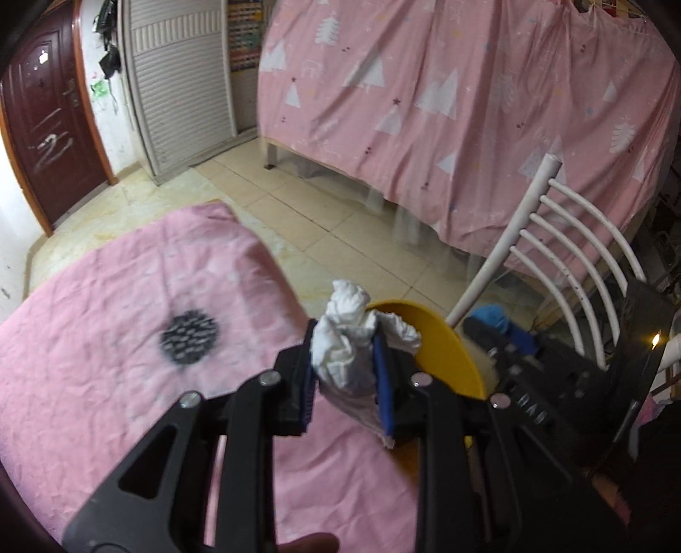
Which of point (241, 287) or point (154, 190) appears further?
point (154, 190)

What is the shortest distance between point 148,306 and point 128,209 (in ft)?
6.17

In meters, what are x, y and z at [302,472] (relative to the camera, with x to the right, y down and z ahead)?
(-0.026, 0.126, 0.125)

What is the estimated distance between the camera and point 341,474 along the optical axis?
4.99 inches

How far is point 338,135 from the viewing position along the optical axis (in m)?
1.18

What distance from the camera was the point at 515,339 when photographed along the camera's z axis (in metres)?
0.17

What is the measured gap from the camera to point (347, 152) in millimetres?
1191

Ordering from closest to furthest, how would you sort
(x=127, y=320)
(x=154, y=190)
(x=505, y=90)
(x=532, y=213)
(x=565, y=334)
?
(x=127, y=320), (x=532, y=213), (x=505, y=90), (x=565, y=334), (x=154, y=190)

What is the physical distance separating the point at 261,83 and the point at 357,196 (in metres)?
0.92

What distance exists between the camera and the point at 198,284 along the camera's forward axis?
0.20 m

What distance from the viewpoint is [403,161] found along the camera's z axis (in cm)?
104.2

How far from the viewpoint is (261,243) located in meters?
0.25

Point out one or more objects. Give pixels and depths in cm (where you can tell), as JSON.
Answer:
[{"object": "pink-covered worktop", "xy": [107, 362]}, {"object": "yellow bin", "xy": [442, 357], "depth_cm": 33.9}]

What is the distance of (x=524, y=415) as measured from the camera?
5.5 centimetres

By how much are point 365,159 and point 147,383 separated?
47.17 inches

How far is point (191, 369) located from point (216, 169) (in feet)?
6.28

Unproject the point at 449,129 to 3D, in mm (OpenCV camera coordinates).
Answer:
(410, -544, 867)
